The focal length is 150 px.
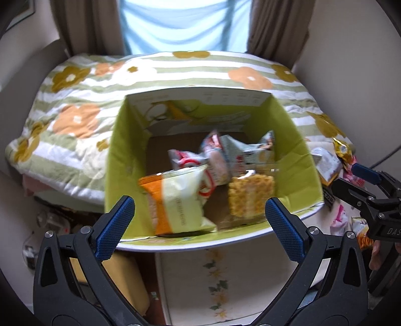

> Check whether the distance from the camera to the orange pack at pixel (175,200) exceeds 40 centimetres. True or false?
False
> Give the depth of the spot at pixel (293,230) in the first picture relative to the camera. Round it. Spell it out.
Seven centimetres
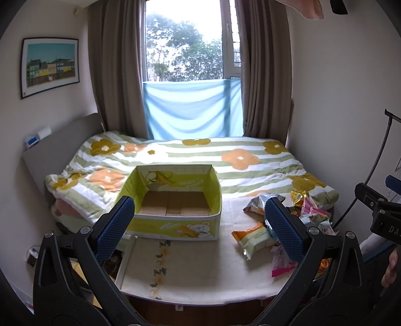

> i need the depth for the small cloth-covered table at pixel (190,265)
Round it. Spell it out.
Thirty-five centimetres
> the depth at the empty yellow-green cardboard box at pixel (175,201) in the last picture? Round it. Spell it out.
Fifty-seven centimetres
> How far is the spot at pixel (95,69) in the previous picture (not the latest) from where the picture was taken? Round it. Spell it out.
Seventy-eight centimetres
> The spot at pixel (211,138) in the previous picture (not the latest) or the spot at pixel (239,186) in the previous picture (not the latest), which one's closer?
The spot at pixel (239,186) in the previous picture (not the latest)
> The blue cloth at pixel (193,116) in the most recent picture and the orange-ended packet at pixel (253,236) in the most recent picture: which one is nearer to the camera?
The orange-ended packet
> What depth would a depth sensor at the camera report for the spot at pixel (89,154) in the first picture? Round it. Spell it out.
Fifty centimetres
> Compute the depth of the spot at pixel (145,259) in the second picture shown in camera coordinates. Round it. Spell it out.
Thirty-five centimetres
